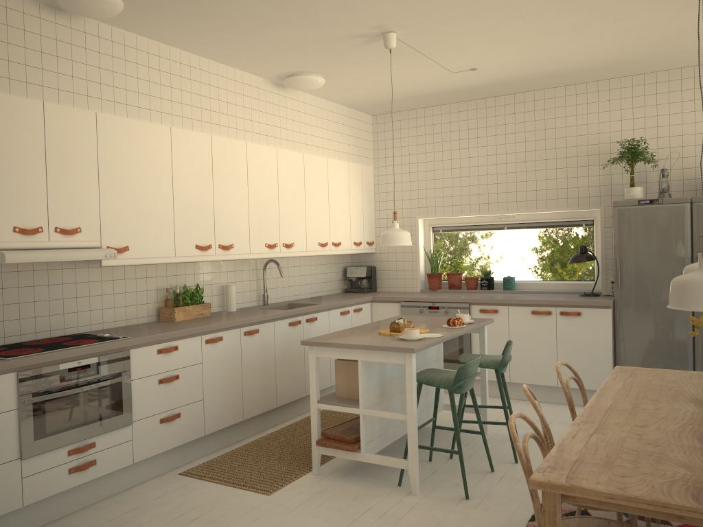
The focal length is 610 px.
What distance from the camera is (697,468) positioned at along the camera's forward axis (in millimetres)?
1817

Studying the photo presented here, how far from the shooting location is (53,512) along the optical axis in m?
3.31

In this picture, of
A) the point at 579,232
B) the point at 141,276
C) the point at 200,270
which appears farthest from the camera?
the point at 579,232

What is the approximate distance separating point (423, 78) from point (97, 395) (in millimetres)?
3658

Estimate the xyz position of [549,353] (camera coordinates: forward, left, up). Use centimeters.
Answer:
(534, -174, -83)

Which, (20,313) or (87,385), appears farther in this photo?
(20,313)

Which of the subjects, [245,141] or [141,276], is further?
[245,141]

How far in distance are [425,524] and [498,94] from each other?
4.26 meters

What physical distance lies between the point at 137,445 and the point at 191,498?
48 centimetres

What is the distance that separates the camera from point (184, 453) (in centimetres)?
412

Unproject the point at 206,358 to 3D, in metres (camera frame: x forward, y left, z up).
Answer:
(4.23, 1.01, -0.69)

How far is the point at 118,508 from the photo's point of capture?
136 inches

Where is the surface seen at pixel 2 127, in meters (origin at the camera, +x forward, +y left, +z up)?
(3.27, 1.87, 0.71)

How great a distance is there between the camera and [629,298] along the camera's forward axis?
5.03 metres

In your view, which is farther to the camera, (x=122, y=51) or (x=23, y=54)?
(x=122, y=51)

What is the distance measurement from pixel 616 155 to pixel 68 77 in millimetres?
4507

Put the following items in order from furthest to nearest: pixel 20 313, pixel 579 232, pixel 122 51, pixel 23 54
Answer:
pixel 579 232, pixel 122 51, pixel 20 313, pixel 23 54

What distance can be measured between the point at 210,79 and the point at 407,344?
8.41 ft

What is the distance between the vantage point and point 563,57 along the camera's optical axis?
15.9 feet

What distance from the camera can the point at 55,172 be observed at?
352cm

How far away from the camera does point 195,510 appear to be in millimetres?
3396

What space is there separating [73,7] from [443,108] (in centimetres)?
391

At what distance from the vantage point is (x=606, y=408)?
8.14 feet
